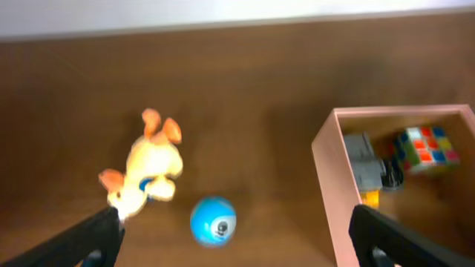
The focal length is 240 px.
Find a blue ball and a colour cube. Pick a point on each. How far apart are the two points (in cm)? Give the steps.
Blue ball: pixel (213, 214), depth ~ 28.9 cm
Colour cube: pixel (424, 152), depth ~ 33.5 cm
Gap in the image plane ~ 30.0 cm
Depth gap = 33.5 - 28.9 = 4.6 cm
Total distance = sqrt(gap in the image plane**2 + depth gap**2) = sqrt(30.0**2 + 4.6**2) = 30.4 cm
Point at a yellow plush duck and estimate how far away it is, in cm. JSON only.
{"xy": [154, 159], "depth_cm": 32.4}
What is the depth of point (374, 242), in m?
0.08
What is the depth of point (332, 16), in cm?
58.8
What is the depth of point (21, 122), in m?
0.43
